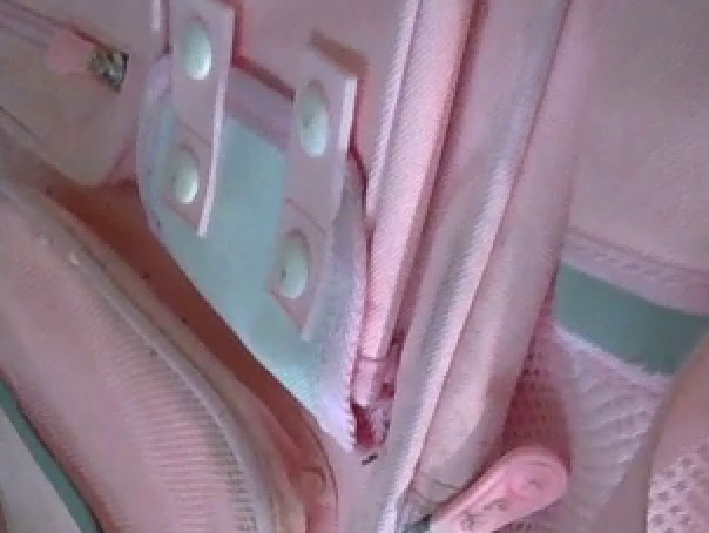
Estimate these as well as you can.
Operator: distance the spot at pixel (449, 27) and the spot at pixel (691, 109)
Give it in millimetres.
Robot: Roughly 54 millimetres.
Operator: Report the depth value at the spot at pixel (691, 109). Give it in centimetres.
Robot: The camera is 12.1 centimetres from the spot at pixel (691, 109).
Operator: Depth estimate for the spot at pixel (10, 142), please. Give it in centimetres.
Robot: 36.0 centimetres.
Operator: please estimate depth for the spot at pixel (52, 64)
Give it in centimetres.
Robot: 33.1 centimetres, roughly.
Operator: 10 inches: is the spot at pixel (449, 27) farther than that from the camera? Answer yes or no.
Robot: no
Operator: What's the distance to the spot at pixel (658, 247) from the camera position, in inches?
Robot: The camera is 5.0 inches from the spot at pixel (658, 247).
